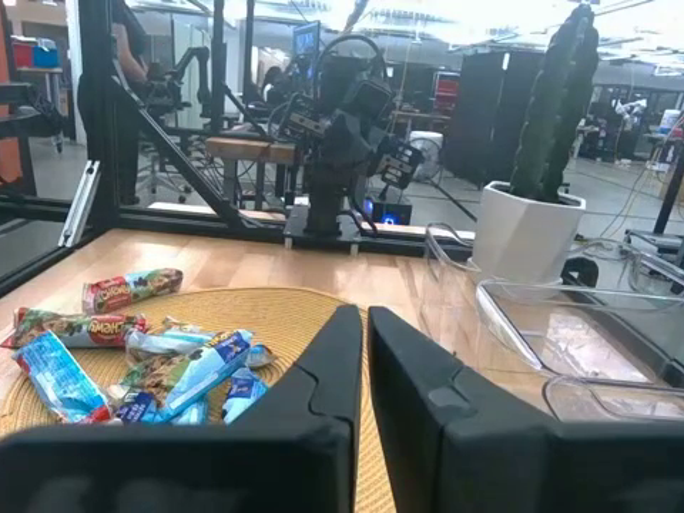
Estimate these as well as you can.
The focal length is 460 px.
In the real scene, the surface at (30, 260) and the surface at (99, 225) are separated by 150 mm, point to point.
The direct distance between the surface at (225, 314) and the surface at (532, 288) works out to 408 mm.
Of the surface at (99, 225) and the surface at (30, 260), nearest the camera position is the surface at (30, 260).
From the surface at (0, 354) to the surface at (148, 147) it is 436 mm.
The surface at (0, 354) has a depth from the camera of 394 mm.
